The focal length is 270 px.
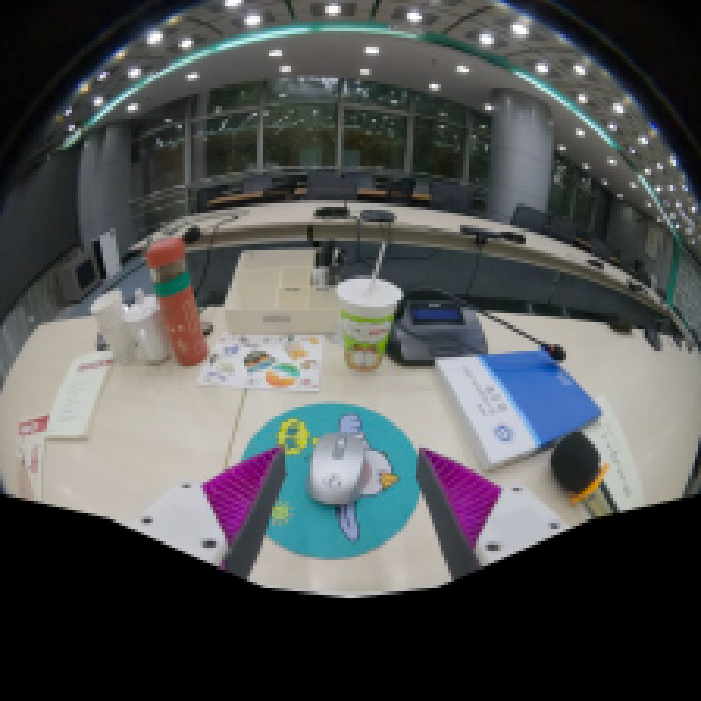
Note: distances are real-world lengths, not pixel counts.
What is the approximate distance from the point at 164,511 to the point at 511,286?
2.746 metres

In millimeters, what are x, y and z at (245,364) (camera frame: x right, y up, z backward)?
(-180, -26, -446)

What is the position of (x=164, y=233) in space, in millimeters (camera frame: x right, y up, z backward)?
(-1307, 816, -1447)

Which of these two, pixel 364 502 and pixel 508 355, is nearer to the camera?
pixel 364 502

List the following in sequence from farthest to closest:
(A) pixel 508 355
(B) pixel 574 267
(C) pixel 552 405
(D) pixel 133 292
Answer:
(D) pixel 133 292 > (B) pixel 574 267 > (A) pixel 508 355 > (C) pixel 552 405

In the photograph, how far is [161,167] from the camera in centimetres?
305.3

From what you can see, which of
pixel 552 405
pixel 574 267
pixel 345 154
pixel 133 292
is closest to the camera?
pixel 552 405

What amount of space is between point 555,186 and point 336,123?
5137 mm

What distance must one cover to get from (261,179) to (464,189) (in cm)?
281.6

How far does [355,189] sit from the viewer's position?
2157mm

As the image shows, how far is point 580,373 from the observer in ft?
1.512

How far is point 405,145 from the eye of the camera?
3912 millimetres

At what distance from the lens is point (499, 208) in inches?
120.96

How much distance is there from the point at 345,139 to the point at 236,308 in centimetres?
484.1

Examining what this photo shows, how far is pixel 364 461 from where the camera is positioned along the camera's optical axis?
298mm

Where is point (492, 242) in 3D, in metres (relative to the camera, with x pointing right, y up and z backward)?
(0.885, 0.669, -1.450)

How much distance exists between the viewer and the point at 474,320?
0.508m

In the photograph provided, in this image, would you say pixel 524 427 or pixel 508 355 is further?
pixel 508 355

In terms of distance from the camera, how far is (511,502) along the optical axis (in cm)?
8.2

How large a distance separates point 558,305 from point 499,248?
56.27 inches

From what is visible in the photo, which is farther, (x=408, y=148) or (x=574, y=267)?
(x=408, y=148)

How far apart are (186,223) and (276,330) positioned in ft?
5.887

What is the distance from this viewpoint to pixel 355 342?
1.301 feet
